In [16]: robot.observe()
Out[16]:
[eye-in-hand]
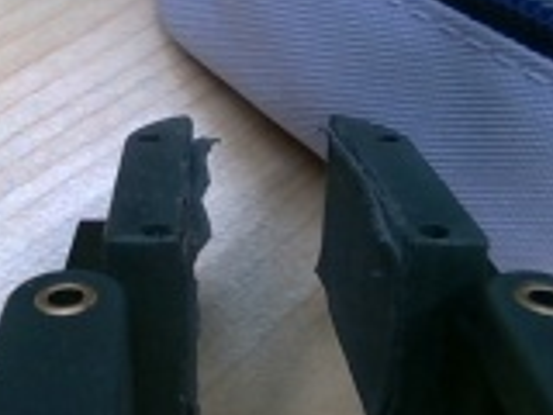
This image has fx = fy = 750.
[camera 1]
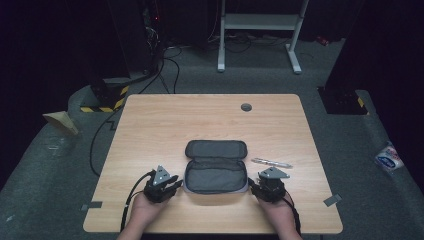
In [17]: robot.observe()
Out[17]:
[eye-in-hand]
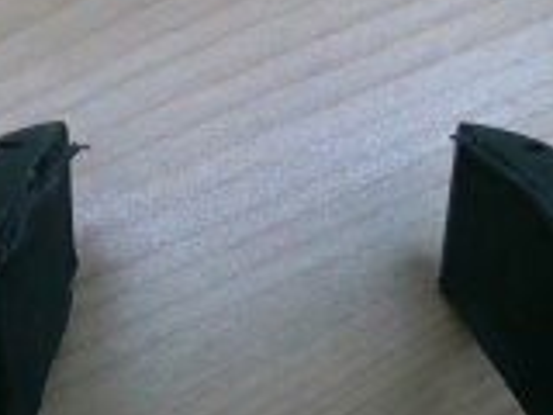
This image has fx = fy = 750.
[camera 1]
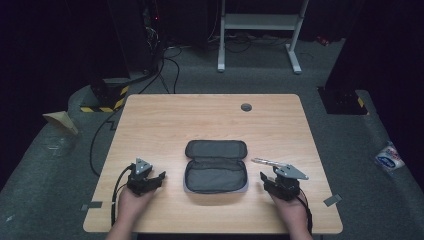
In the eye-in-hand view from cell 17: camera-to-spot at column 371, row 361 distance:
11 cm
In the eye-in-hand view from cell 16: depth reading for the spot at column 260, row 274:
12 cm
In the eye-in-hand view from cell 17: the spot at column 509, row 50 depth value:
13 cm
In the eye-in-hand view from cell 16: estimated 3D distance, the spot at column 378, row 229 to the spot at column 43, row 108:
8 cm
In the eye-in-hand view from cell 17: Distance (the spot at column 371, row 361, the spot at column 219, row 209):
3 cm
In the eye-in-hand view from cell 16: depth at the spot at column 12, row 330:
7 cm
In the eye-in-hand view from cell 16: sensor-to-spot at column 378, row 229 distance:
8 cm
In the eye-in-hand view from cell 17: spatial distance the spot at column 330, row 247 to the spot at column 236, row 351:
2 cm
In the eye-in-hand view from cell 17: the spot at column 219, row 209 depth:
11 cm
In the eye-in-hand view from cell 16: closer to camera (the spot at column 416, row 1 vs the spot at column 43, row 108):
the spot at column 416, row 1
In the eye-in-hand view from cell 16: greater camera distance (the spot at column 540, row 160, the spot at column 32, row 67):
the spot at column 32, row 67
